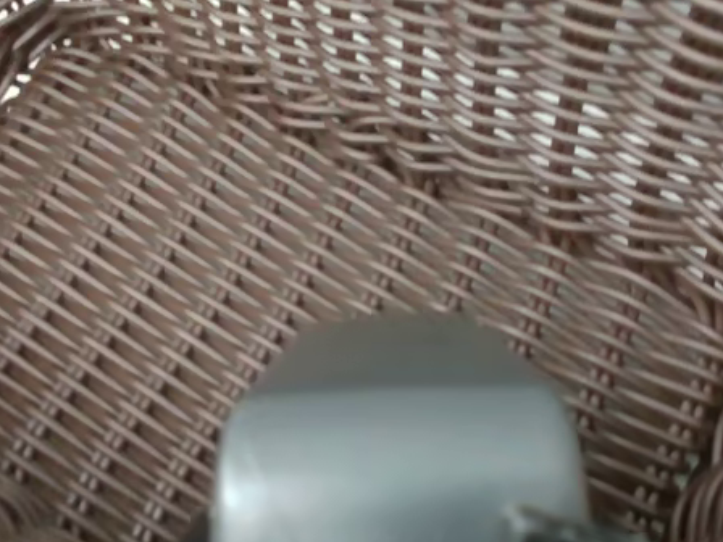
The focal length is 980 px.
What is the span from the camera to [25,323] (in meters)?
0.26

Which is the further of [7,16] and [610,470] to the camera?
[7,16]

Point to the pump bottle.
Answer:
(389,478)

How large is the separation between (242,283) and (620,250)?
96 mm

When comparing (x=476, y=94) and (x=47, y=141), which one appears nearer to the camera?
(x=476, y=94)

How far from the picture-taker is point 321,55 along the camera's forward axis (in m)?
0.25

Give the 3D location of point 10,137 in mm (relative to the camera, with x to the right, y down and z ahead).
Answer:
(-102, -38, 290)

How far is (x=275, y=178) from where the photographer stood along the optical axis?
0.27 meters

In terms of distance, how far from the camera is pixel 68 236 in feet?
0.89

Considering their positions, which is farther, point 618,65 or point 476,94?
point 476,94

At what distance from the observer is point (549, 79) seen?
0.708 ft

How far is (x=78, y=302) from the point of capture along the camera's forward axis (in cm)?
26.3

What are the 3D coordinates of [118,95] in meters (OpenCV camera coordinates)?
(-0.071, -0.051, 0.291)

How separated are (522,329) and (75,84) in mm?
152

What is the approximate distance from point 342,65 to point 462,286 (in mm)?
63

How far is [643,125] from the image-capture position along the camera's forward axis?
0.21 metres

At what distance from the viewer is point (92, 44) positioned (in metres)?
0.30
